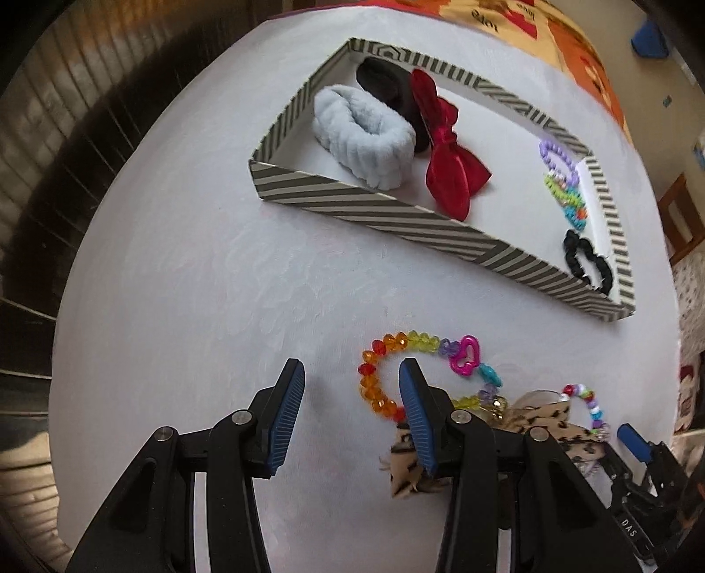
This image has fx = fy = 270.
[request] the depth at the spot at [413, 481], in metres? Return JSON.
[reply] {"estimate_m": 0.089}
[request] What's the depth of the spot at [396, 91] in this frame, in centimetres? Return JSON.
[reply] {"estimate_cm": 15.6}
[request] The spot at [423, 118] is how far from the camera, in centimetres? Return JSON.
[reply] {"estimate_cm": 15.6}
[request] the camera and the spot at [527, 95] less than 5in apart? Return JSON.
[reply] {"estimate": false}
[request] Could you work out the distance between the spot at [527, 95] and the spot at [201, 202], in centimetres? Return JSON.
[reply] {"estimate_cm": 40.2}
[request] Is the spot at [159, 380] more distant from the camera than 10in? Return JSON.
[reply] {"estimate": false}
